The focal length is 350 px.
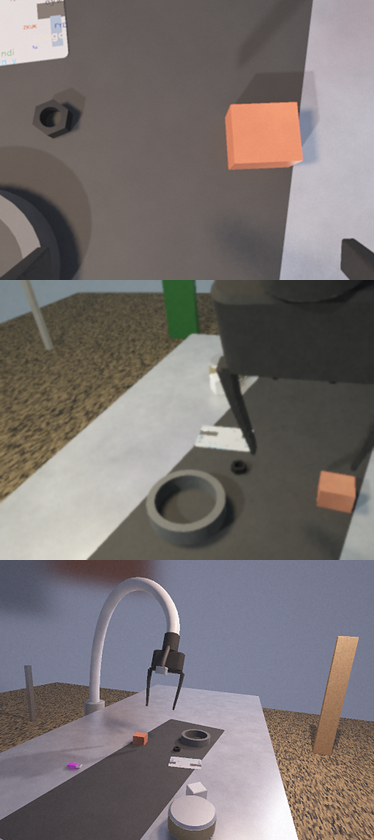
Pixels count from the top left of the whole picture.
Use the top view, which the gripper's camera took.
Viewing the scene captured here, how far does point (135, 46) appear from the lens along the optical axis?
23.0cm

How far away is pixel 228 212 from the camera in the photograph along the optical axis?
209 millimetres

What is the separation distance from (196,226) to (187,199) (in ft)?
0.055

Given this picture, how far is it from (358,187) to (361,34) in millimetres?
102

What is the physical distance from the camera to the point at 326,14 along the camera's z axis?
0.236m

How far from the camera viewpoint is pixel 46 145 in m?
0.216

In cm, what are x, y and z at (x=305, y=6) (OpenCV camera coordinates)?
(8.0, -8.9, 23.7)

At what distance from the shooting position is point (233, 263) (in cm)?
20.3

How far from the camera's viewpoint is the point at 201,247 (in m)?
0.204

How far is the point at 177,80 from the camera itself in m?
0.226

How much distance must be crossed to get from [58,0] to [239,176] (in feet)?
0.541

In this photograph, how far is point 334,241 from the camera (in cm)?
20.6

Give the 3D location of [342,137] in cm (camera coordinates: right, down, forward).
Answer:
(9.7, -0.2, 21.9)

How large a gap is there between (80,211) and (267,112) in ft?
0.403

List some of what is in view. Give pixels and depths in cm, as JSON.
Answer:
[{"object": "card", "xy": [17, 25], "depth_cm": 23.2}, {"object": "block", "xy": [263, 135], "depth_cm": 19.1}, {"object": "nut", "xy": [44, 114], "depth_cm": 21.5}]
